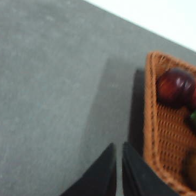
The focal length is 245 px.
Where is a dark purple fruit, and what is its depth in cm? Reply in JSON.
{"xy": [175, 86], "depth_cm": 37.6}
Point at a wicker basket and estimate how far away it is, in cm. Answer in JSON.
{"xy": [166, 139], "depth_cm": 34.4}
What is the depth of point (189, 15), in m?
0.695
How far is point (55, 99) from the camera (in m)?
0.329
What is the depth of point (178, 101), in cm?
39.1
